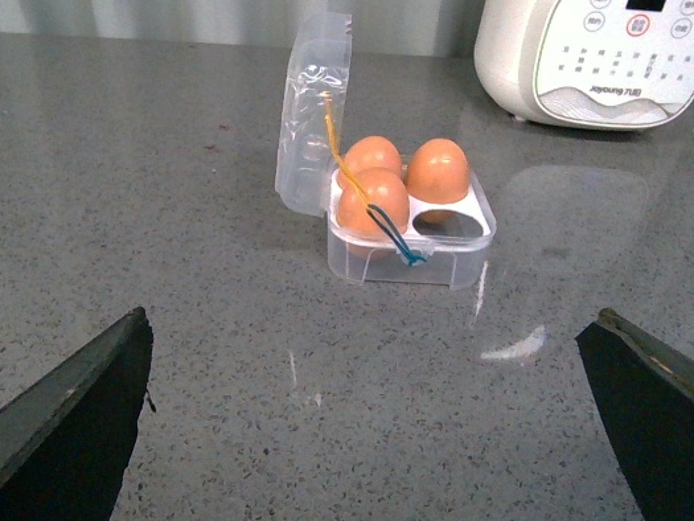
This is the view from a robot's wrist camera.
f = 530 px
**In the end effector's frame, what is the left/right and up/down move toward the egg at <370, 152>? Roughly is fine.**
right 25 mm; down 64 mm

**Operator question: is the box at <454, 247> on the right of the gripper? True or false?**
true

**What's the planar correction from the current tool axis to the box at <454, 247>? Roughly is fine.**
right 68 mm; down 96 mm

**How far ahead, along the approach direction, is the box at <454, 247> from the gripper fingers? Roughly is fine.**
approx. 173 mm

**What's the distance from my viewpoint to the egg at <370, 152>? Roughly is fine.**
approx. 337 mm

